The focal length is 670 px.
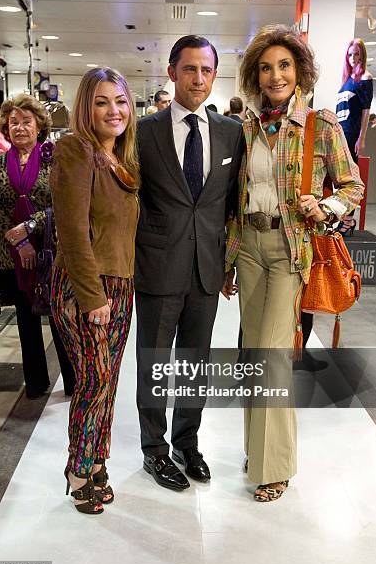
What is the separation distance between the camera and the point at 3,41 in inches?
493

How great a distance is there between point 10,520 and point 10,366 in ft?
5.44

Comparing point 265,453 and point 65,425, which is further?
point 65,425

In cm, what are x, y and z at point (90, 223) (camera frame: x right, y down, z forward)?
(-32, -19, 218)

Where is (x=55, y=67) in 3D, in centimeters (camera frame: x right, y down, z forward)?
(-350, -566, 1765)

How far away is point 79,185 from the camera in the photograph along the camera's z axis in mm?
2089

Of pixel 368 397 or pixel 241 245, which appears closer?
pixel 241 245

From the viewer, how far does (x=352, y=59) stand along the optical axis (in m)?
5.11

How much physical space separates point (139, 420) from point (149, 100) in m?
17.9

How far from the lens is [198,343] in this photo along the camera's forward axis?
2645mm

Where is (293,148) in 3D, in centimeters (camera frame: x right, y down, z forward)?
(37, -47, 235)

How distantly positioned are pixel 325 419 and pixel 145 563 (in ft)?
4.57

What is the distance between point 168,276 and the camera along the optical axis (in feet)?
8.00

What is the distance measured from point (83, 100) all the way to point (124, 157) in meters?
0.23

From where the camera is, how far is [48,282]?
3112 mm

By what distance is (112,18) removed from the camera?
9.71 meters

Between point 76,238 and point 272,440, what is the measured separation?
3.47 feet

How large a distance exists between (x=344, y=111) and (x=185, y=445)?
11.5 ft

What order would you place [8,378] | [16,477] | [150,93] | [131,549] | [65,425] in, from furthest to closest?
[150,93], [8,378], [65,425], [16,477], [131,549]

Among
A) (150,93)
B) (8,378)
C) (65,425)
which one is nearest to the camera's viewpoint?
(65,425)

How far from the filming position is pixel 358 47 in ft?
16.3

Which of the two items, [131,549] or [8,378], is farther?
[8,378]

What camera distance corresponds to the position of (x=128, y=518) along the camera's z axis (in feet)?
7.95
